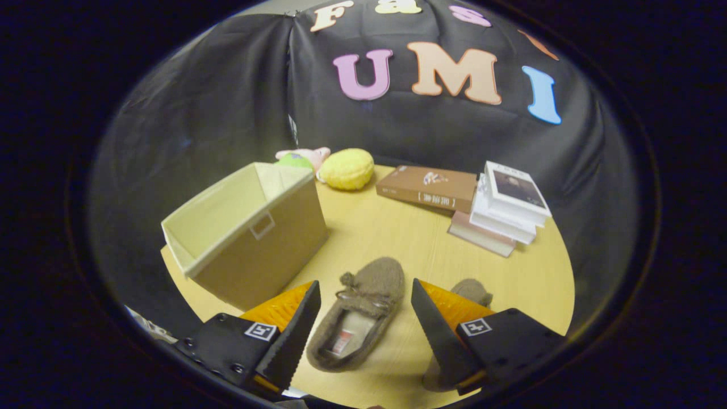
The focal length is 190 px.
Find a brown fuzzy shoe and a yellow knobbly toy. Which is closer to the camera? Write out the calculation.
Brown fuzzy shoe: pixel (354, 322), depth ≈ 23.9 cm
Yellow knobbly toy: pixel (347, 169), depth ≈ 50.5 cm
Comparison: 23.9 < 50.5
Closer: brown fuzzy shoe
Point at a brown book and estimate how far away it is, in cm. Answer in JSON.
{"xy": [438, 188], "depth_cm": 44.9}
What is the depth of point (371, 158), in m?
0.579
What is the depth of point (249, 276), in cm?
22.5
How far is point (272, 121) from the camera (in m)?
0.774
